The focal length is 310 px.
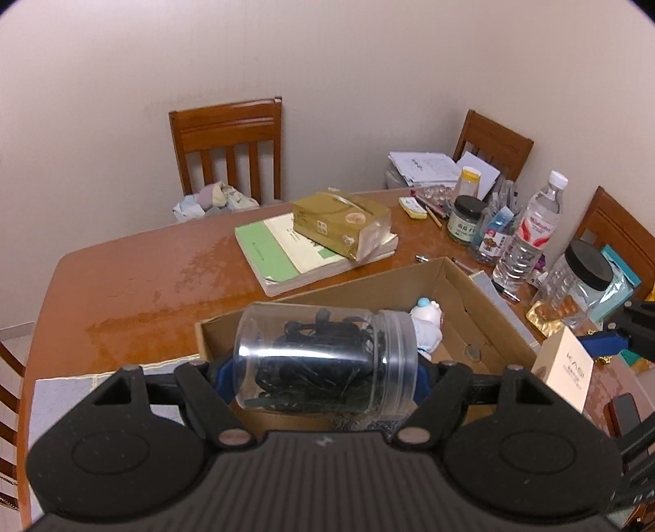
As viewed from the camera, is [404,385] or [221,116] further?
[221,116]

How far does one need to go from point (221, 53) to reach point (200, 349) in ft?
3.195

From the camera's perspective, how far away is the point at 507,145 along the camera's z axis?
1.030 m

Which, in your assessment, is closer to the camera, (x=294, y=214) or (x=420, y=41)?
(x=294, y=214)

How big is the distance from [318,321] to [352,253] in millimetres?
325

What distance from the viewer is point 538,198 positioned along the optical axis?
0.371 metres

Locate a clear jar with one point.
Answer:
(328,360)

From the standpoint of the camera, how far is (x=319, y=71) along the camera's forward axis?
3.041 ft

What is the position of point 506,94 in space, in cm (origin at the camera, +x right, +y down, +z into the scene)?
(78.2, -78.3, 97.1)

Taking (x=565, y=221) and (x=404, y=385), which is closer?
(x=404, y=385)

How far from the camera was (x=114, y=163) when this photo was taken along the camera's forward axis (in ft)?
2.760

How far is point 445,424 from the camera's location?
2.54 inches

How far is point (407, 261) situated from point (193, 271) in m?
0.358

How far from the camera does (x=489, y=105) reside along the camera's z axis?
1083mm

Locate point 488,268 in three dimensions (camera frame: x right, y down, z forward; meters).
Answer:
(0.306, -0.014, 0.513)

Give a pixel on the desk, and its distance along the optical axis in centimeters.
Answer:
[135, 282], 43.3 centimeters

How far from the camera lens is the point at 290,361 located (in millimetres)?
116

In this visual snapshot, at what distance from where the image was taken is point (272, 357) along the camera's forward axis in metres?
0.117

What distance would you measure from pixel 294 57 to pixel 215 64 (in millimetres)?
270
